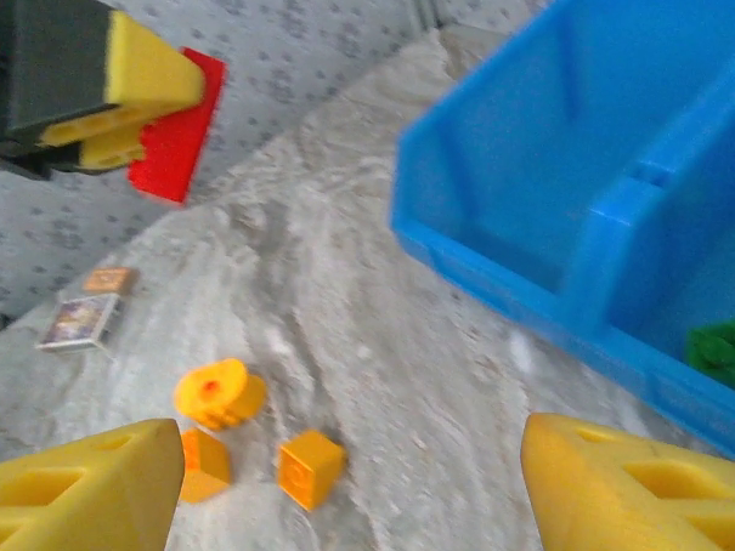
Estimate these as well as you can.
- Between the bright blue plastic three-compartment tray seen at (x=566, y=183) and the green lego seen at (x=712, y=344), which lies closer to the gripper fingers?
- The green lego.
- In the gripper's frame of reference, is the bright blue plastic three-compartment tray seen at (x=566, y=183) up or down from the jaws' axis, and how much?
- Down: 3.5 cm.
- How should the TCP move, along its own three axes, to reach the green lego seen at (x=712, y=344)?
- Right: 19.5 cm, down: 7.6 cm, forward: 13.9 cm.
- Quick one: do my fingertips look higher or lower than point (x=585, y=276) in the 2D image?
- Lower.
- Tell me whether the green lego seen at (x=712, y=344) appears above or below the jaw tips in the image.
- Above.
